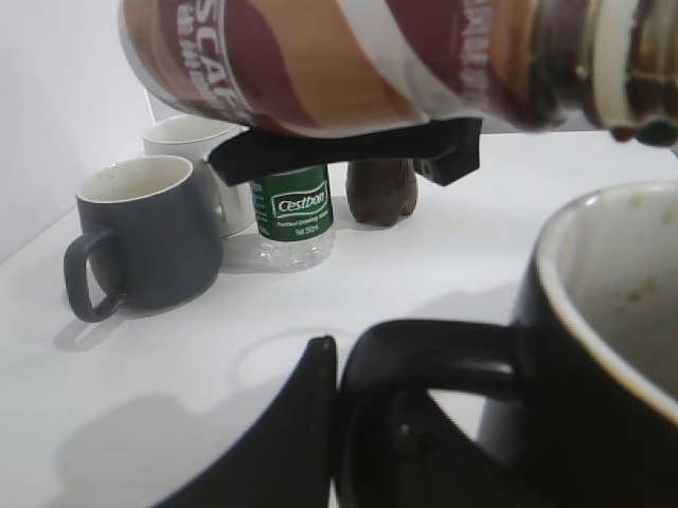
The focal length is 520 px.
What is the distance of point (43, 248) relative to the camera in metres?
0.457

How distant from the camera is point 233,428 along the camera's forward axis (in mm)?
270

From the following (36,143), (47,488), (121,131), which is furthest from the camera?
(121,131)

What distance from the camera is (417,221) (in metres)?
0.440

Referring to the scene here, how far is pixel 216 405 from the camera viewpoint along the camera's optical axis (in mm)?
284

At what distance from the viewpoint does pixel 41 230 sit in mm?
487

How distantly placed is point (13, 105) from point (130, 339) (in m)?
0.260

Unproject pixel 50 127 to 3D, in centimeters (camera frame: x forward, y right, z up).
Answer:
(49.7, -27.3, 10.3)

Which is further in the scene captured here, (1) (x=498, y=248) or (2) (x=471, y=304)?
(1) (x=498, y=248)

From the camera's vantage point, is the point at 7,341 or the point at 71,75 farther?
the point at 71,75

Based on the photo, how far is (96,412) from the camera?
287mm

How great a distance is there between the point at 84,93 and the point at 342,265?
35.1 cm

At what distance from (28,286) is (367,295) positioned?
0.866 ft

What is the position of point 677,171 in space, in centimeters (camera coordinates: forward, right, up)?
(47.2, 30.3, 5.7)

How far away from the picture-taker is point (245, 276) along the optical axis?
390 mm

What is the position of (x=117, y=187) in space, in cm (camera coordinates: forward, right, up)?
(37.6, -16.0, 3.4)

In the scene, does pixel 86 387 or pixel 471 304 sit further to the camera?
pixel 471 304

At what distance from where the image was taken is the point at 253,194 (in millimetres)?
370

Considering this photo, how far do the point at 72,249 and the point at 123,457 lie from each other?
0.125 meters

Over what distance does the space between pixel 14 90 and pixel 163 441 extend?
35.4 centimetres

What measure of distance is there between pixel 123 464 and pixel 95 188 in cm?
18.8

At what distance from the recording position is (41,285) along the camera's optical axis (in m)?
0.406

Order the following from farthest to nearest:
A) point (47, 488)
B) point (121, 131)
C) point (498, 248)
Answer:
point (121, 131)
point (498, 248)
point (47, 488)
